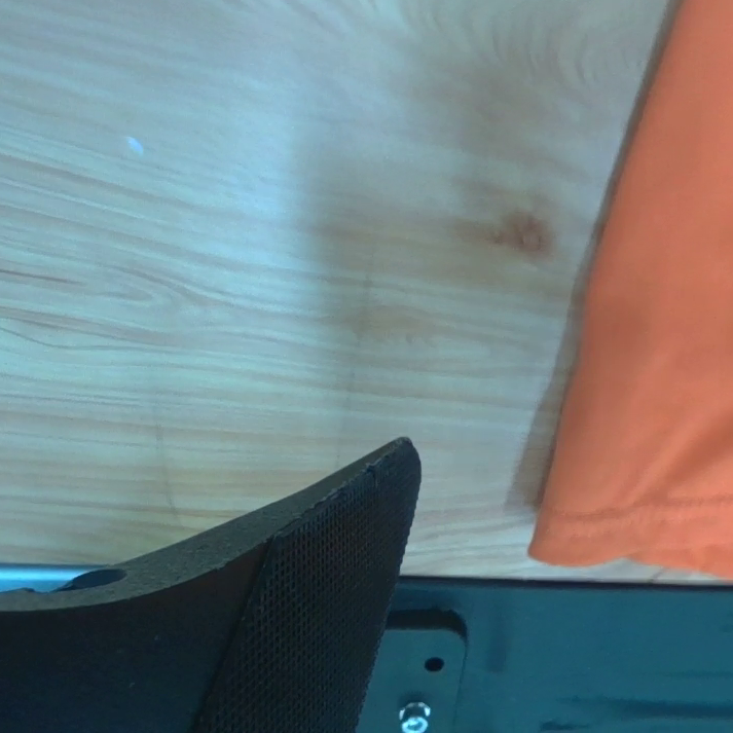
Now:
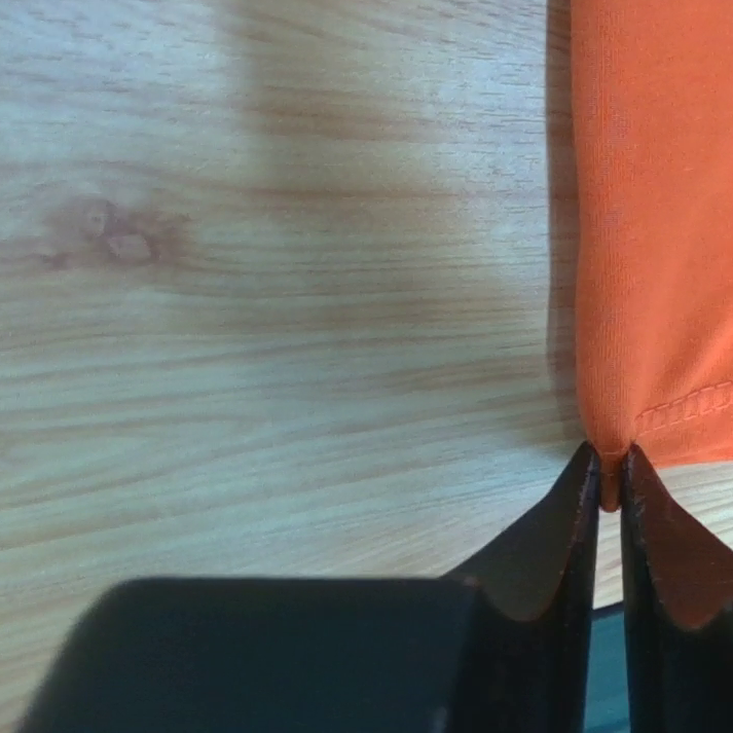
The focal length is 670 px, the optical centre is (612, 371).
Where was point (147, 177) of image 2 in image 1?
[551, 207]
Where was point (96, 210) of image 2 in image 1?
[524, 218]
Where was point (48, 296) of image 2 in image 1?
[485, 255]
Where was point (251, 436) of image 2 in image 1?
[538, 363]
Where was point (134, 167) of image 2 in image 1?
[548, 201]
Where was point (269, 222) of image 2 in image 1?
[593, 242]
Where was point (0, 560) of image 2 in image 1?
[391, 402]
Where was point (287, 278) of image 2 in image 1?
[590, 273]
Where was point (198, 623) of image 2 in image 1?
on the gripper
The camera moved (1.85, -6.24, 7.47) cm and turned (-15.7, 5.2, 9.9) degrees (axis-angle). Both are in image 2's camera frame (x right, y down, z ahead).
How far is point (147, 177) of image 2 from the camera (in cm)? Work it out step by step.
Same point in image 1: (551, 207)
Lens distortion: small
Corrected for the turn = (551, 207) rotated by (15.7, -5.2, -9.9) degrees = (430, 10)
Shift in x = 430 - 147 = 283 px
Pixels from centre = 430 - 612 = -182 px
Depth = (focal length * move right - pixels from centre * move ahead) / shift = (670 * 1.85 - (-182) * 7.47) / 283 = (1239.5 - (-1359.54)) / 283 = 2599.04 / 283 = 9.2 cm
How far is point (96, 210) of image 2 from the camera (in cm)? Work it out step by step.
Same point in image 1: (524, 218)
Lens distortion: too large to triangulate
Estimated depth: about 9.0 cm
